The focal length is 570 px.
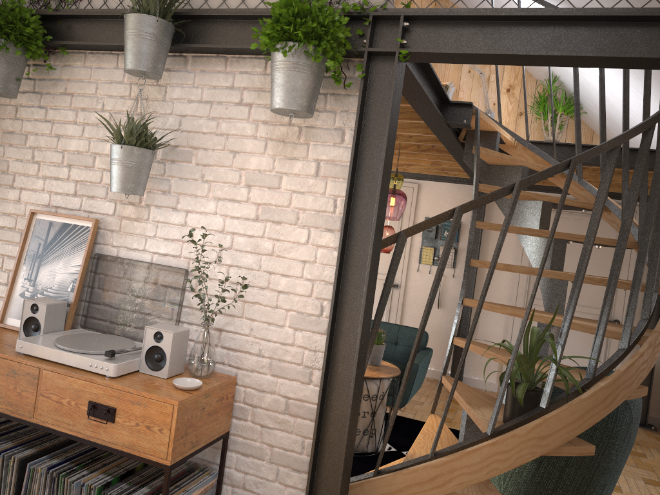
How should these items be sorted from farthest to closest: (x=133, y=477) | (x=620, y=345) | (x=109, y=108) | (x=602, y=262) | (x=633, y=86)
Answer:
(x=602, y=262) → (x=633, y=86) → (x=109, y=108) → (x=620, y=345) → (x=133, y=477)

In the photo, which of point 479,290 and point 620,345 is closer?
point 620,345

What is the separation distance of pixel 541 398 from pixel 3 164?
2.87m

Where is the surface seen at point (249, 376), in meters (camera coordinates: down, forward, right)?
(0.65, 2.44, -0.34)

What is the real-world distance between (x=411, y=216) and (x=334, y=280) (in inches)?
192

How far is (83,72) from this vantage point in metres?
2.82

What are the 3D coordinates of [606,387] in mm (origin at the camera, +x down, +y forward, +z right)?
(684, 2374, 1151)

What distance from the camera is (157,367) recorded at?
2296 mm

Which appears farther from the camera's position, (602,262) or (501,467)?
(602,262)

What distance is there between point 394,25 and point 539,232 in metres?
1.69

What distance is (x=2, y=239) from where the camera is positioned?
295cm

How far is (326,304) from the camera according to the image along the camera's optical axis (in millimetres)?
2341

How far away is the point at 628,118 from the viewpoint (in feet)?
11.9

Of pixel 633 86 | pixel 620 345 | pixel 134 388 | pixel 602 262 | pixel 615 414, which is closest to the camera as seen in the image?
pixel 134 388

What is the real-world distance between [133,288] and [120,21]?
126 cm

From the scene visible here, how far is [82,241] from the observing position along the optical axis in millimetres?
2705

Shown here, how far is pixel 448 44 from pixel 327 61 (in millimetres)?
470

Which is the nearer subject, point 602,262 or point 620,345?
point 620,345

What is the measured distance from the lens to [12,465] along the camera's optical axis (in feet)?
7.49

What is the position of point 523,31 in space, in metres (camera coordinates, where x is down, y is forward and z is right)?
(-0.70, 2.09, 0.71)

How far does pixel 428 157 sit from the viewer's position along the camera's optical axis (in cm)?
529

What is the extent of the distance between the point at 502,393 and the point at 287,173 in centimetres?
127

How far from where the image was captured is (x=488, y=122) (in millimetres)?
3686
